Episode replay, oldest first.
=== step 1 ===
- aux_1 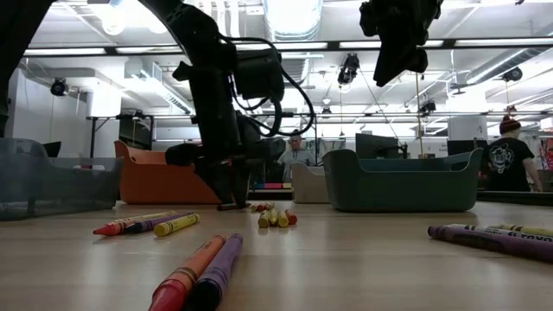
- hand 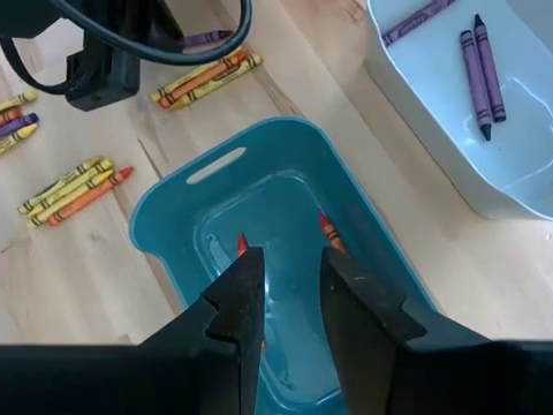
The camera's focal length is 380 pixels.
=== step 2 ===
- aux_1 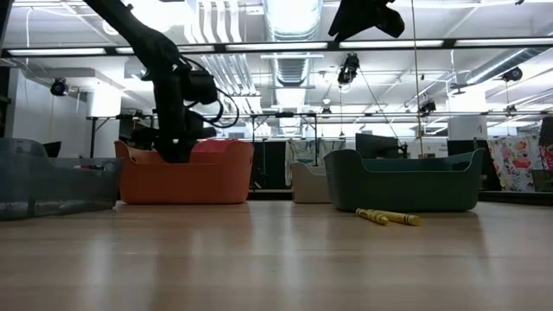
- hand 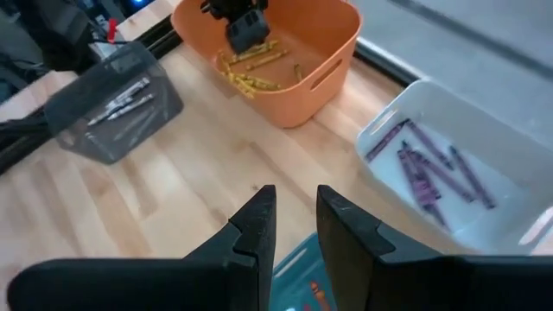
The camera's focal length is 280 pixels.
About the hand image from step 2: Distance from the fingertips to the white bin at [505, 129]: 33.0 centimetres.
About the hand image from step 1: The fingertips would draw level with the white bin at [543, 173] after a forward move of 17.6 centimetres.
